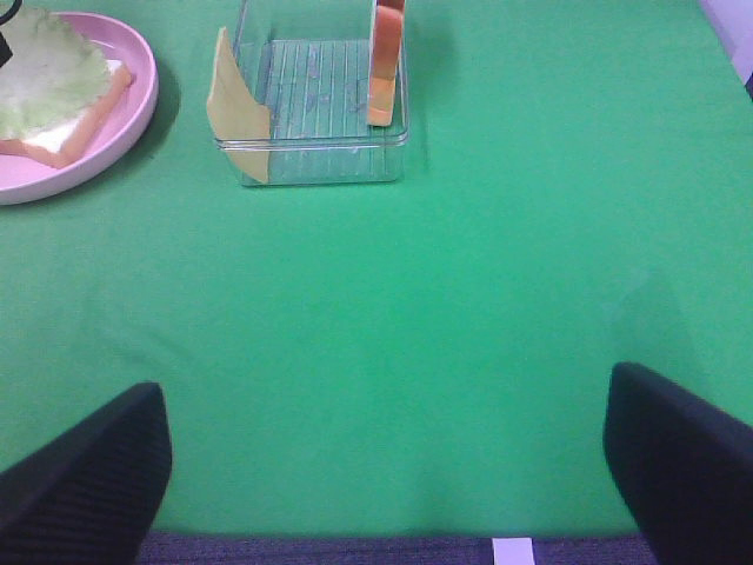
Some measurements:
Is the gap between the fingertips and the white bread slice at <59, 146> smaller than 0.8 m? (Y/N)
Y
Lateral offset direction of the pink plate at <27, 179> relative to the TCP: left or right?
left
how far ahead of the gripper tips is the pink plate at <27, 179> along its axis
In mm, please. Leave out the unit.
336
